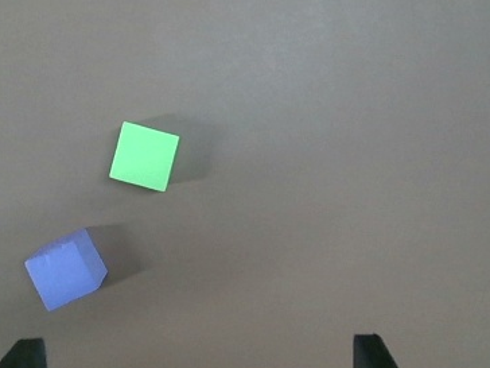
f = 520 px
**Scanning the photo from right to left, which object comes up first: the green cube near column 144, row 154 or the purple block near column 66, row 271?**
the green cube

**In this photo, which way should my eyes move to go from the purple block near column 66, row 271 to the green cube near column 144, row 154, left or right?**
right

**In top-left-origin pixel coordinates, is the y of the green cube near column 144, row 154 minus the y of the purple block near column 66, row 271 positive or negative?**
negative

